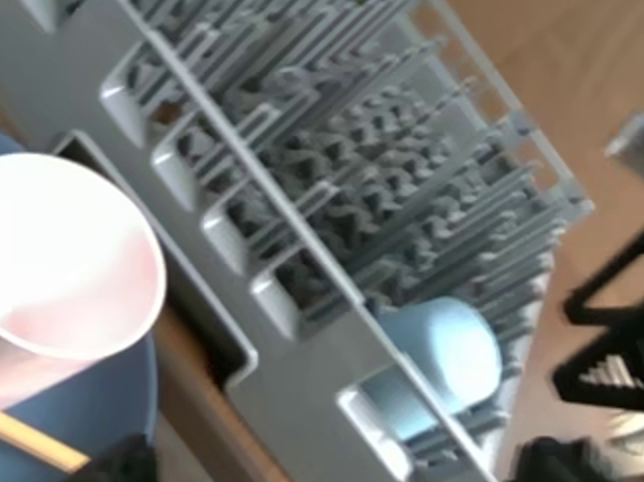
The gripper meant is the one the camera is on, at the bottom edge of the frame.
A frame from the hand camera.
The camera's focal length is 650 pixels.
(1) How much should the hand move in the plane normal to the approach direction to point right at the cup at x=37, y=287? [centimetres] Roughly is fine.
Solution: Left 11 centimetres, down 5 centimetres.
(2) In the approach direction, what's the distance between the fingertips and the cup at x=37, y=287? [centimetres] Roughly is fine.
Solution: About 14 centimetres.
